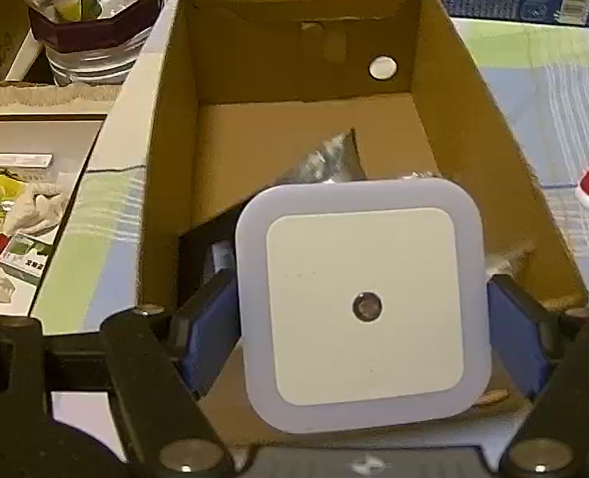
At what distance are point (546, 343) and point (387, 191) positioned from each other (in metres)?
0.057

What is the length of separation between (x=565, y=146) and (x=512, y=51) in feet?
0.512

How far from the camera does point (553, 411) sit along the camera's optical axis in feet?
0.231

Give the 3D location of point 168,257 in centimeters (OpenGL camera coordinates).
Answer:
(-7.5, -1.2, -35.4)

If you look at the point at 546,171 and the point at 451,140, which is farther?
the point at 546,171

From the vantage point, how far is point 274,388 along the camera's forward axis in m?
0.138

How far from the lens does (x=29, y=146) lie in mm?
857

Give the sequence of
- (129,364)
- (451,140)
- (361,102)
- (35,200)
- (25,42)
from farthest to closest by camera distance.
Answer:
(25,42), (35,200), (361,102), (451,140), (129,364)

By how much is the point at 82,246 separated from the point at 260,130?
0.630ft

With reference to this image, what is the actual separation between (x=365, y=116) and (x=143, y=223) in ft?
0.983

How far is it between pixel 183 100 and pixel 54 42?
840mm

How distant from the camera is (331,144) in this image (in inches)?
15.99

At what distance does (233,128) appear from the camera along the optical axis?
1.767 feet

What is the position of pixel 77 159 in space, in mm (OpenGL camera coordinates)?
(-329, 109, -854)

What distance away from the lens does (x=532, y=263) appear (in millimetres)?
316

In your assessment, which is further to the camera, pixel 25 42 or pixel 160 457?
pixel 25 42

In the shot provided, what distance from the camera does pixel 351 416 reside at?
0.137 metres

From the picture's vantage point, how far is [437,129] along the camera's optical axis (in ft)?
1.594

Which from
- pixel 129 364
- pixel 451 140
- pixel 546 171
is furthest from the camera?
pixel 546 171

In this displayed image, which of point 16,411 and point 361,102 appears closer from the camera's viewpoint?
point 16,411

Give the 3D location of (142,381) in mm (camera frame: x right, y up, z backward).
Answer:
(-22, -21, -83)

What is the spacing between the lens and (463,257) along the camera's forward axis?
14.3cm
